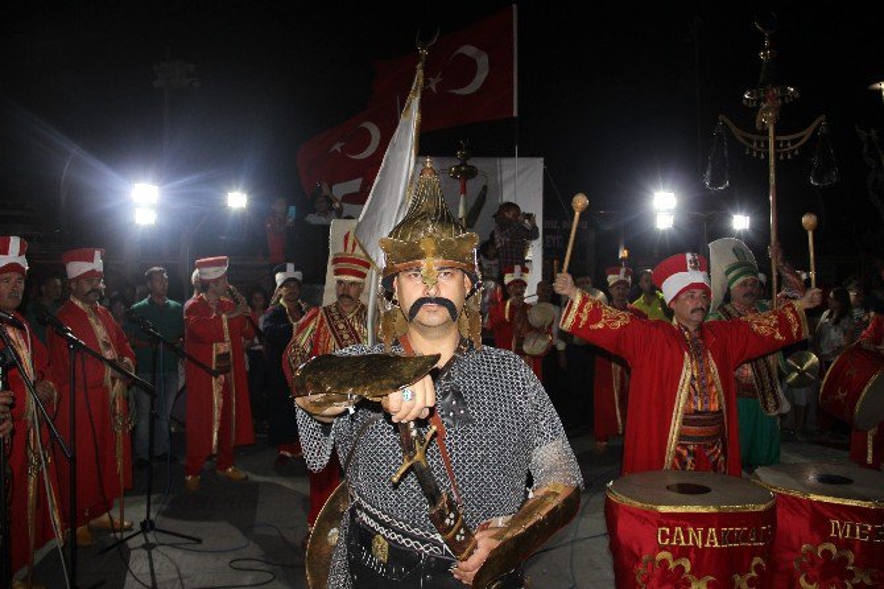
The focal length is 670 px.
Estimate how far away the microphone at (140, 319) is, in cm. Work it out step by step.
Opposite edges: (127, 311), (155, 331)
Real size across the line of sight ≈ 25.5 cm
Size in pixels = √((155 − 127)² + (331 − 311)²) = 34 px
Distance from the camera = focal length × real size ÷ size in pixels = 670 × 25.5 ÷ 34 = 502.5 cm
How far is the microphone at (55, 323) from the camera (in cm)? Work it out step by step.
Opposite edges: (42, 314), (71, 331)
Real size across the line of sight ≈ 20.2 cm
Size in pixels = √((71 − 42)² + (331 − 314)²) = 34 px
Distance from the camera = focal length × real size ÷ size in pixels = 670 × 20.2 ÷ 34 = 398.1 cm
